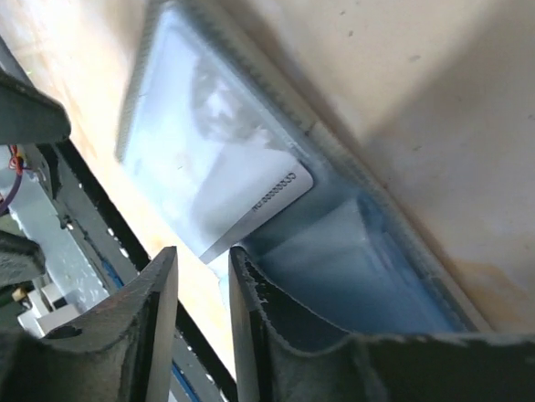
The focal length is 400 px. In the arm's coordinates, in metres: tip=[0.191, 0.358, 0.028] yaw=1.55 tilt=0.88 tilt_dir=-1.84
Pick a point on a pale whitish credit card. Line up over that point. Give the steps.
Pale whitish credit card: pixel (217, 174)
Spot straight below the gripper: (212, 247)
Offset right in the picture ≈ 0.003 m
Offset up in the picture ≈ 0.037 m
Picture right, in the arm's axes = (cos(yaw), sin(yaw)) = (cos(1.55), sin(1.55)) = (0.021, 1.000)
Picture up, in the arm's axes = (-sin(yaw), cos(yaw)) = (-1.000, 0.021)
Move = offset right × picture right + offset up × picture up = 0.003 × (0.021, 1.000) + 0.037 × (-1.000, 0.021) = (-0.037, 0.004) m
Target = tip + move = (0.191, 0.358) + (-0.037, 0.004) = (0.154, 0.362) m
Length of the move = √((-0.037)² + 0.004²) = 0.037 m
Lined up before moving (within 0.02 m)? 0.037 ≥ 0.02, so no
